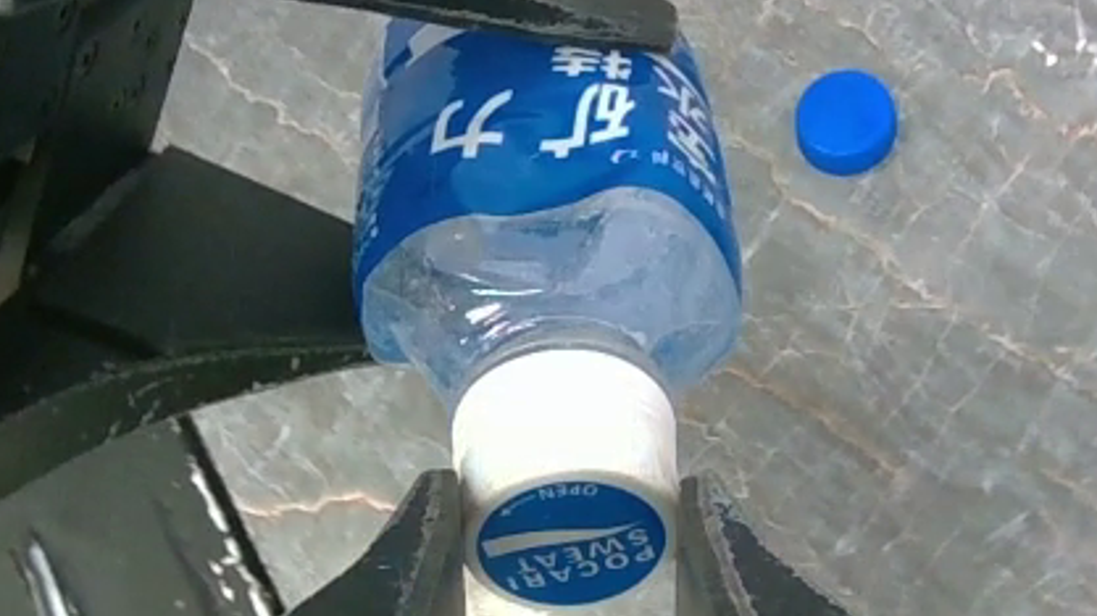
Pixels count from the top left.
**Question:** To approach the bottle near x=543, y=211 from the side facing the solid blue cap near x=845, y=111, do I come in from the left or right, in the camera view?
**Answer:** right

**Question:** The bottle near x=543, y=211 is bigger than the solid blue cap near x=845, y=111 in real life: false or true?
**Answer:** true

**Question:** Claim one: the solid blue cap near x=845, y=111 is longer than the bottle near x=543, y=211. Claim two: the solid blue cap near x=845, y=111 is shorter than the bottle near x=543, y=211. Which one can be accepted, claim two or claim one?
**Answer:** claim two

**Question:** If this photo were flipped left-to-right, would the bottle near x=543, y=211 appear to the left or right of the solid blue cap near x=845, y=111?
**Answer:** right

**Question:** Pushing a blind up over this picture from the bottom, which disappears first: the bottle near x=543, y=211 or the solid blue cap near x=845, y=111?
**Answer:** the bottle

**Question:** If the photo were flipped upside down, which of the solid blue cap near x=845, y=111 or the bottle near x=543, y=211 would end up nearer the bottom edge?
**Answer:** the solid blue cap

